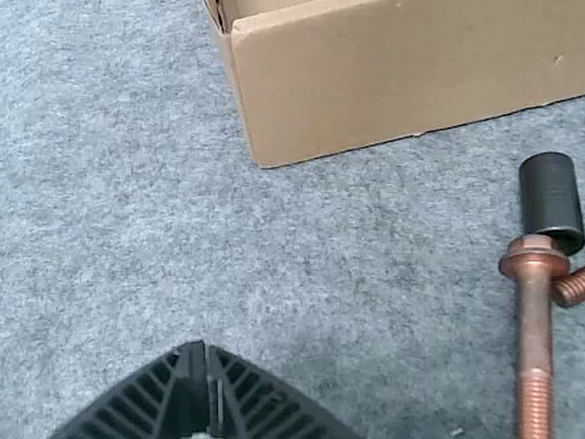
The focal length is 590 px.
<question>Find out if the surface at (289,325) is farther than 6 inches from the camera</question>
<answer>Yes</answer>
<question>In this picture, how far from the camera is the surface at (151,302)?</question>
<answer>21.2 centimetres</answer>
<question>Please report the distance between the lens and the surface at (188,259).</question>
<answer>22.2 centimetres</answer>
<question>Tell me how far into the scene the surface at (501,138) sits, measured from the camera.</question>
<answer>24.4 centimetres</answer>
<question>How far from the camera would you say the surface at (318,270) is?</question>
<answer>21.4 centimetres</answer>
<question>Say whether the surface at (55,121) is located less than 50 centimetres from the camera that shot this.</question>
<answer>Yes</answer>
